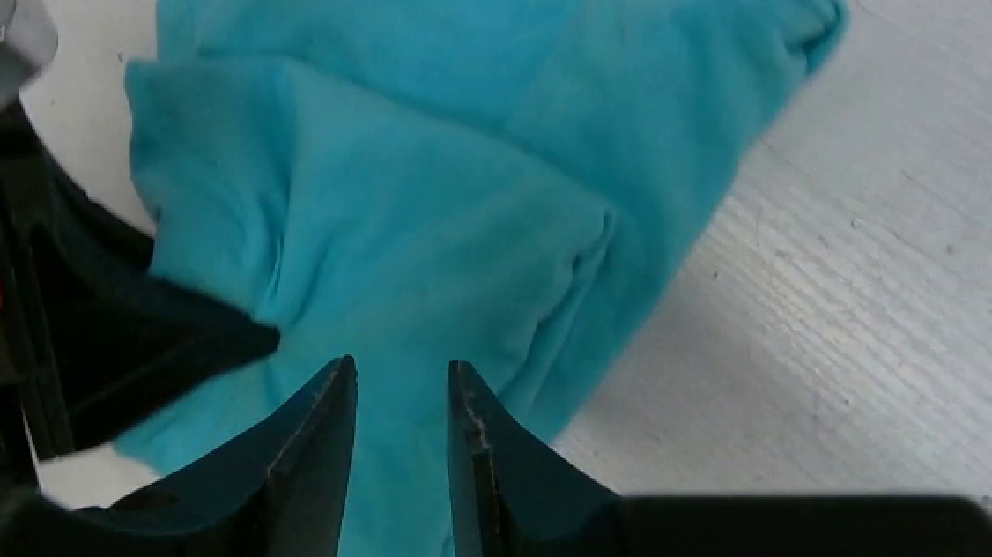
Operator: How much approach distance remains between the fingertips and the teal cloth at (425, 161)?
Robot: 9.9 cm
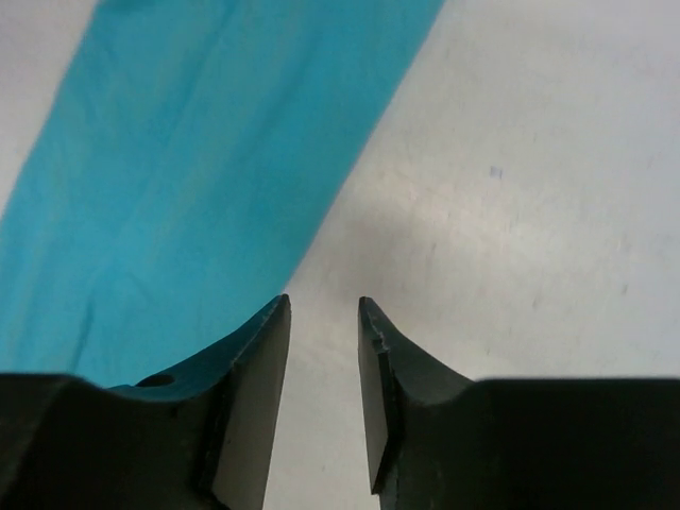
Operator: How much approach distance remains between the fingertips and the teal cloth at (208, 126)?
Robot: 13.2 cm
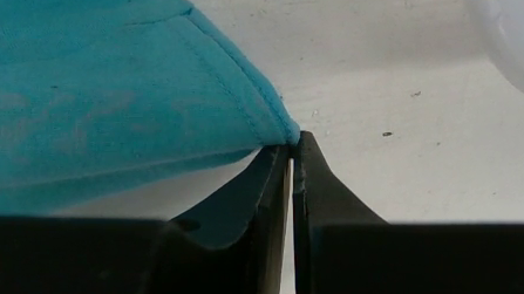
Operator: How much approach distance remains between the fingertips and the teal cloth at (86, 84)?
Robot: 1.1 cm
